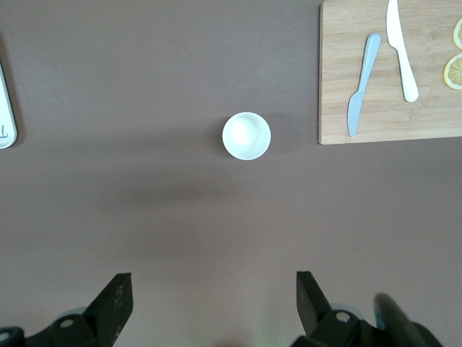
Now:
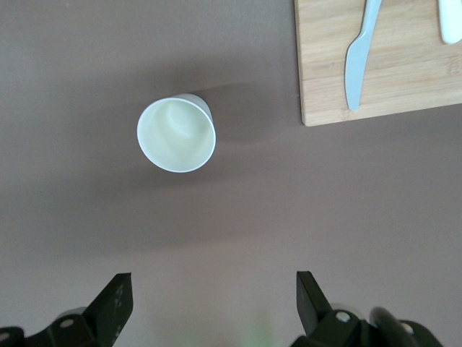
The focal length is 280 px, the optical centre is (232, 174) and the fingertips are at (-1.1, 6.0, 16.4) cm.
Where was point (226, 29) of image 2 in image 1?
[276, 79]
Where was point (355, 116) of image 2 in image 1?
[353, 140]
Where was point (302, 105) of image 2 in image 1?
[319, 131]
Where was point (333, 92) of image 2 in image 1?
[340, 124]
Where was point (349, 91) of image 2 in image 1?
[349, 124]
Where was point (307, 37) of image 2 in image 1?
[325, 89]
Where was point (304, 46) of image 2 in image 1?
[323, 94]
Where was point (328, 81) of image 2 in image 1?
[337, 116]
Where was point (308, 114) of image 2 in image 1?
[323, 136]
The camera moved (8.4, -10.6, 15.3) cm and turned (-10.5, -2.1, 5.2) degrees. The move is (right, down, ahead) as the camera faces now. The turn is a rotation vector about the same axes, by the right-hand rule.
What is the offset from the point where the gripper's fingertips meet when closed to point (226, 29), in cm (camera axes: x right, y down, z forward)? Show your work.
Match in image 1: (276, 79)
Lens distortion: small
Corrected for the turn = (276, 79) rotated by (10.5, 2.1, -5.2) degrees = (279, 12)
Shift in x = 279 - 226 = 53 px
Pixels from centre = 279 - 232 = 47 px
Depth = (focal length · move right - pixels from centre · move ahead) / shift = (280 · 8.4 - 47 · 15.3) / 53 = (2352 - 719.1) / 53 = 1632.9 / 53 = 30.8 cm
Right of the camera ≈ -0.7 cm
Down from the camera ≈ -16.1 cm
Offset = (right, down, depth) - fingertips = (-0.7, -16.1, 30.8) - (-1.1, 6.0, 16.4) = (0.4, -22.1, 14.4) cm
If I closed now, would that point be between the fingertips? no
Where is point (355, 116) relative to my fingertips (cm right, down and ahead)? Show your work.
Match in image 1: (353, 140)
Lens distortion: small
Corrected for the turn = (353, 140) rotated by (10.5, 2.1, -5.2) degrees = (365, 73)
Shift in y = 73 - 116 = -43 px
Pixels from centre = 73 - 174 = -101 px
Depth = (focal length · move down - pixels from centre · move ahead) / shift = (280 · (-10.6) - (-101) · 15.3) / (-43) = (-2968 - (-1545.3)) / (-43) = -1422.7 / (-43) = 33.1 cm
Right of the camera ≈ 14.6 cm
Down from the camera ≈ -7.0 cm
Offset = (right, down, depth) - fingertips = (14.6, -7.0, 33.1) - (-1.1, 6.0, 16.4) = (15.7, -13.0, 16.7) cm
If I closed now, would that point be between the fingertips? no
